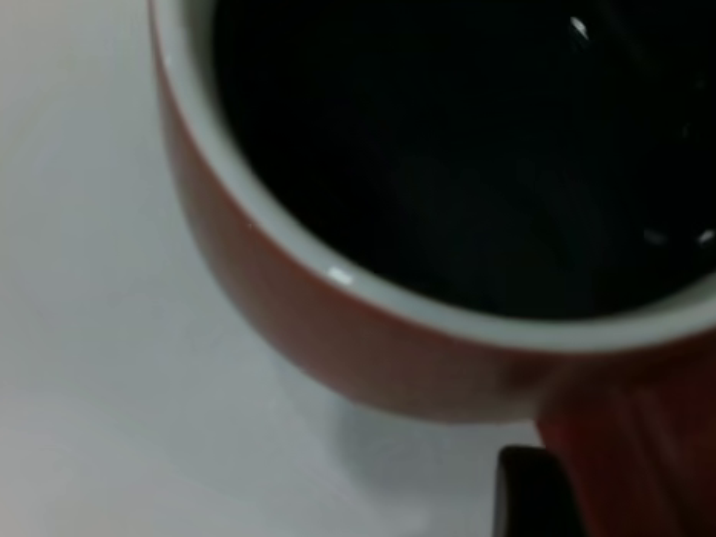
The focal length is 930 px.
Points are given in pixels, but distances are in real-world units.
Please compute the straight-line distance between point (x=299, y=385) and point (x=253, y=408).
Answer:
The distance from point (x=299, y=385) to point (x=253, y=408) is 10 millimeters.
How far apart are point (x=105, y=198) and point (x=59, y=502) in real space, point to point?
Answer:
A string stretched from point (x=105, y=198) to point (x=59, y=502) would measure 61 millimeters.
I want to know how far point (x=105, y=522) is from the camera.
Answer:
By my estimate, point (x=105, y=522) is 182 millimeters from the camera.
What's the distance from my viewpoint to point (x=59, y=502)?
Answer:
In this image, the depth of point (x=59, y=502) is roughly 182 millimeters.
What's the depth of point (x=190, y=471) in this frame?
Answer:
Looking through the camera, point (x=190, y=471) is about 185 millimeters away.
